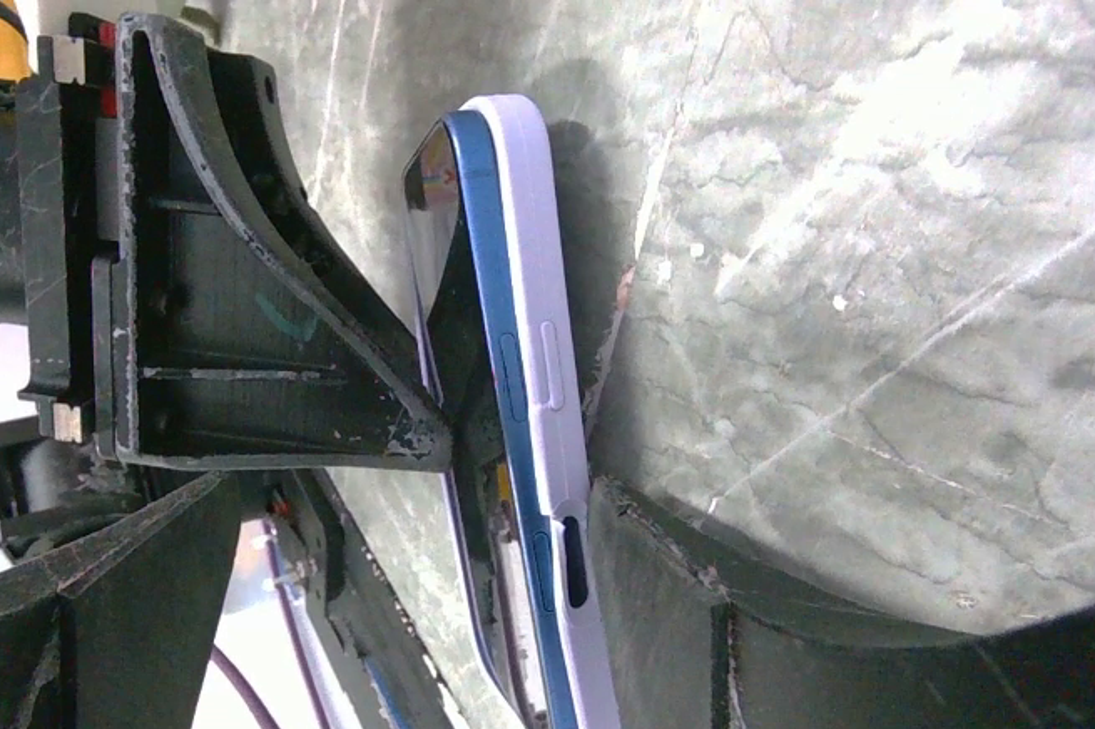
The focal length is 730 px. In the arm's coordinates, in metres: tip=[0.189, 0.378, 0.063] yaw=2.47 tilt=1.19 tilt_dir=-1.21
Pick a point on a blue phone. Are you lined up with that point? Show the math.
Blue phone: pixel (470, 355)
Going straight down, the gripper lands at: (503, 469)
Error right in the image ~ -0.020 m
Error up in the image ~ 0.020 m
Image right, in the arm's axes = (cos(yaw), sin(yaw)) = (cos(2.47), sin(2.47)) = (-0.783, 0.622)
Image up, in the arm's axes = (-sin(yaw), cos(yaw)) = (-0.622, -0.783)
Move = error right * image right + error up * image up = -0.020 * (-0.783, 0.622) + 0.020 * (-0.622, -0.783) = (0.003, -0.028) m
Goal = tip + move = (0.189, 0.378) + (0.003, -0.028) = (0.192, 0.350) m
Length of the move = sqrt(0.003**2 + (-0.028)**2) = 0.028 m
Lined up (within 0.02 m)? 0.028 >= 0.02, so no
